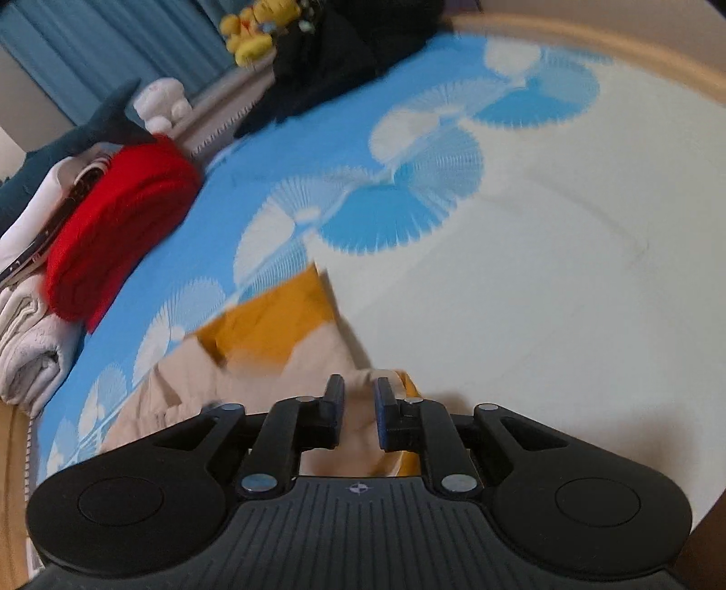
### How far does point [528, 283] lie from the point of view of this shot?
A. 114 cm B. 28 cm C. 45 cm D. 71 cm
B

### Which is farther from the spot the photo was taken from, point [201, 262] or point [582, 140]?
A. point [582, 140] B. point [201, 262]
B

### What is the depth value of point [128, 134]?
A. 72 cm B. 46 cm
A

